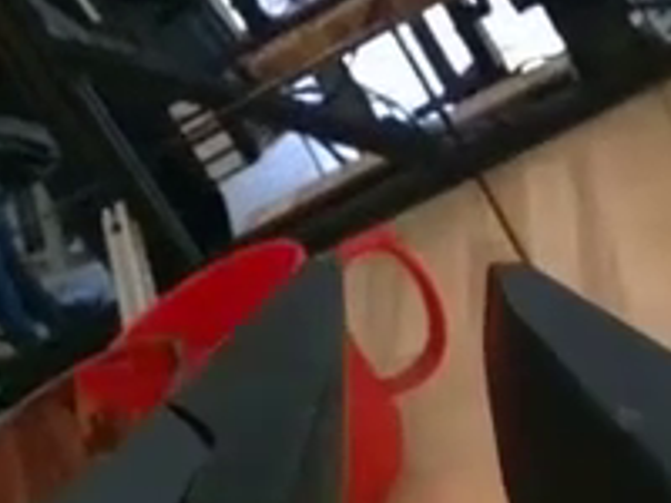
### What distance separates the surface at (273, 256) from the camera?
Depth: 0.406 metres.

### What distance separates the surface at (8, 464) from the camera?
Depth: 0.317 metres.

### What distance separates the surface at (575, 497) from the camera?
Depth: 0.086 metres.

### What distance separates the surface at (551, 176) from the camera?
Depth: 0.701 metres.

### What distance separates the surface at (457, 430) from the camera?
Depth: 0.423 metres.

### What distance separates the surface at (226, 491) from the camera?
Depth: 0.064 metres.

